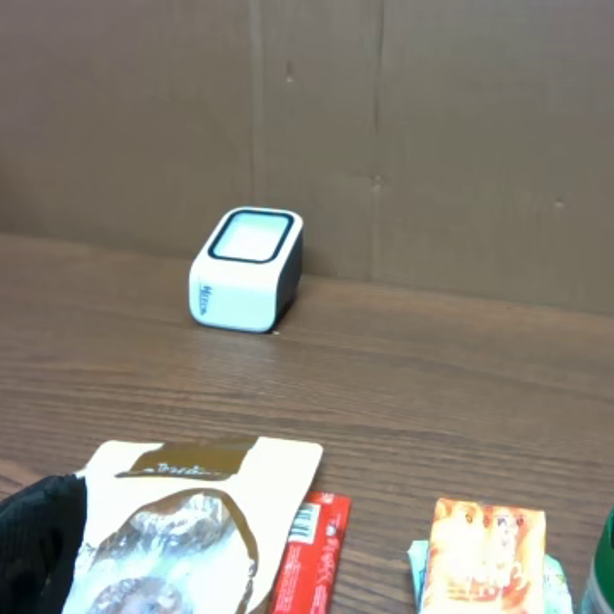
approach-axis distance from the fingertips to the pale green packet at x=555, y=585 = 0.093 m
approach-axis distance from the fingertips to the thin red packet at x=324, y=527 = 0.158 m
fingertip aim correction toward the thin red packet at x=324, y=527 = left 0.016 m, then down 0.171 m
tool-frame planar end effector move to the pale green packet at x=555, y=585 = right 0.087 m, then down 0.136 m
